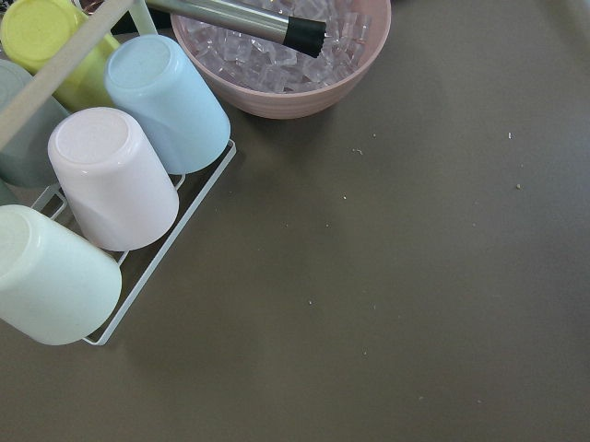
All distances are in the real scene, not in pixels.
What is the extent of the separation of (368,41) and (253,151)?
0.150 m

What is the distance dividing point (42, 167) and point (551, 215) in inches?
18.04

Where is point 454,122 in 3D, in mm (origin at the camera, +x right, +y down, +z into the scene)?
(170, -107, 457)

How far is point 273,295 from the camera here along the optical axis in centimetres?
39.3

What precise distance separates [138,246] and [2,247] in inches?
3.45

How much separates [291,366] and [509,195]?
274mm

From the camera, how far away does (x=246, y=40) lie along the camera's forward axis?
0.405m

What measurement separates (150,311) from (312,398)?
16.2 centimetres

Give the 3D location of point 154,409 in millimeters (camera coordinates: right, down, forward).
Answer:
(-118, 156, 359)

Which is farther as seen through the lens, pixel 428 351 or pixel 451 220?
pixel 451 220

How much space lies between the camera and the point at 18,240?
23.9 cm

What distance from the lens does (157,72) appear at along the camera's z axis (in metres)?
0.275

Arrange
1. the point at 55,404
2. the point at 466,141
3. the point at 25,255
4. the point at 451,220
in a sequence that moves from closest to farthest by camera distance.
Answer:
the point at 25,255 → the point at 55,404 → the point at 451,220 → the point at 466,141

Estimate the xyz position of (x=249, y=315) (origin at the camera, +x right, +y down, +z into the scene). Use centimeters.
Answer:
(-4.1, 8.3, 38.7)

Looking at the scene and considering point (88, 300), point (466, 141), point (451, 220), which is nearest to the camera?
point (88, 300)

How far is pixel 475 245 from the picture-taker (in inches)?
16.36

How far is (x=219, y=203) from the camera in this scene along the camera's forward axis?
41.8cm

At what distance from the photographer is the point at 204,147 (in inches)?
12.67

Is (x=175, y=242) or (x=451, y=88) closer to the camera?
(x=175, y=242)

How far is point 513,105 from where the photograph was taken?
1.534 feet

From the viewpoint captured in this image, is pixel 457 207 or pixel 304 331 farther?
pixel 457 207

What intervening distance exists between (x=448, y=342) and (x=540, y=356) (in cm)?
8.4

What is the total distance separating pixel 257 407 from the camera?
0.363 metres
